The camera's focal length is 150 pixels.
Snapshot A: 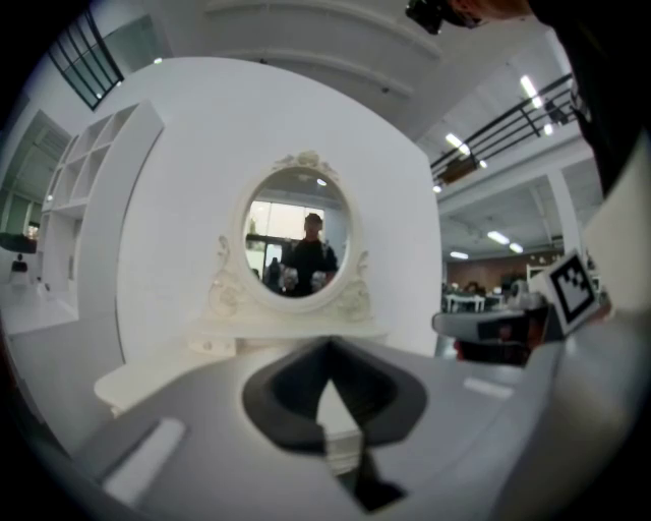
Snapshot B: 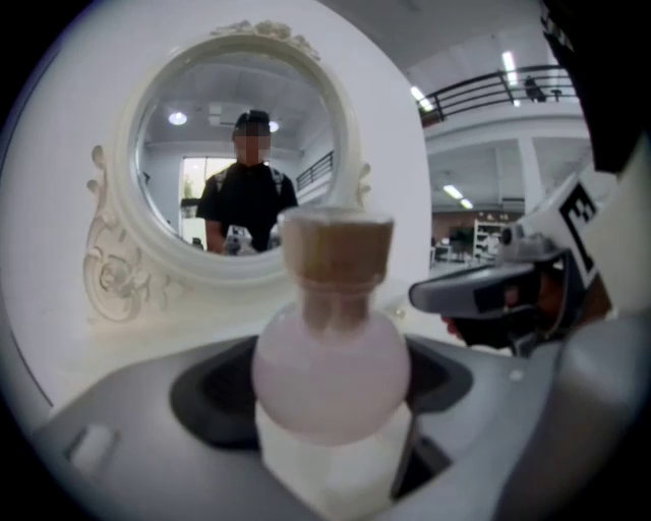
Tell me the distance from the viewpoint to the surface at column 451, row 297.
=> Approximately 9.5 centimetres
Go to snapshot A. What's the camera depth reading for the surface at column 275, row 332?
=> Approximately 46.2 centimetres
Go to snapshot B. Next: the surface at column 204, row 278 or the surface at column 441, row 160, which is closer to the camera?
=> The surface at column 204, row 278
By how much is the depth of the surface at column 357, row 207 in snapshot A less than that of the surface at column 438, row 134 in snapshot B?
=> 105.4 centimetres
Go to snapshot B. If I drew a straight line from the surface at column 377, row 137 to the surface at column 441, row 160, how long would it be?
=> Approximately 308.6 centimetres
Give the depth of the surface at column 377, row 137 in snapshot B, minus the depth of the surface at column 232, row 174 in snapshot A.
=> -14.1 centimetres
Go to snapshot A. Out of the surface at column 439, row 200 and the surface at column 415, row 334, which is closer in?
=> The surface at column 415, row 334
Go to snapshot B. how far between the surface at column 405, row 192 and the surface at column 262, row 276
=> Approximately 57.9 centimetres
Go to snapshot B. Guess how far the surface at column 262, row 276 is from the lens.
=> Approximately 26.4 centimetres
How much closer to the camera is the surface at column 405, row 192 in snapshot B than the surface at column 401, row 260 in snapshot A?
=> 20.9 centimetres
